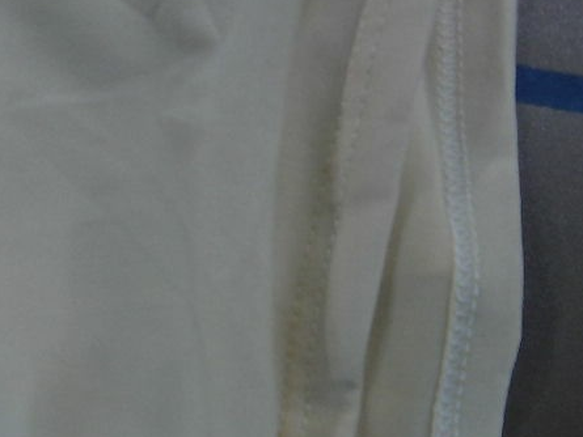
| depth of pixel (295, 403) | 14.8 cm |
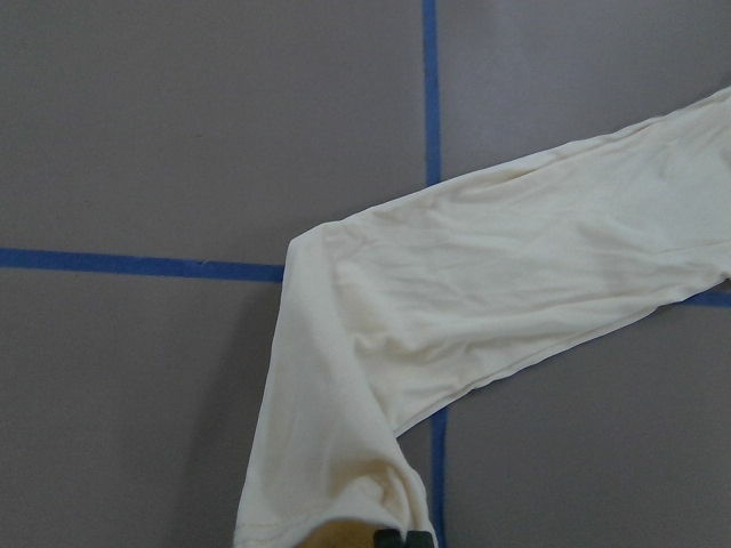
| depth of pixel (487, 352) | 29.8 cm |
